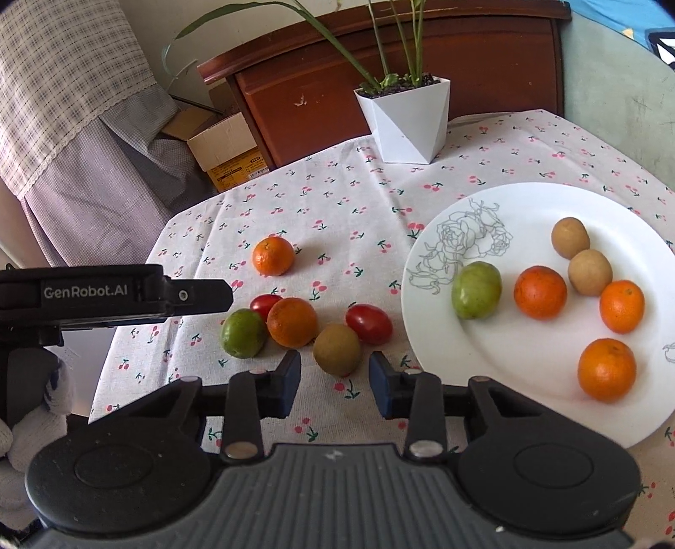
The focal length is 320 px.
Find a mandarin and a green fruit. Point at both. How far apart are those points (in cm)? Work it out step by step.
Mandarin: pixel (291, 319), depth ≈ 18.2 cm
Green fruit: pixel (476, 286), depth ≈ 15.2 cm
Gap in the image plane ≈ 10.1 cm
Depth gap = 18.2 - 15.2 = 3.0 cm
Total distance = √(gap in the image plane² + depth gap²) = √(10.1² + 3.0²) = 10.5 cm
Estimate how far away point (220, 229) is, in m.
0.335
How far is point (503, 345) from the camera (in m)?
0.148
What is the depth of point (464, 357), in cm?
14.6
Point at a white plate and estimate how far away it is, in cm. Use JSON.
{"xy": [502, 225], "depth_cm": 20.3}
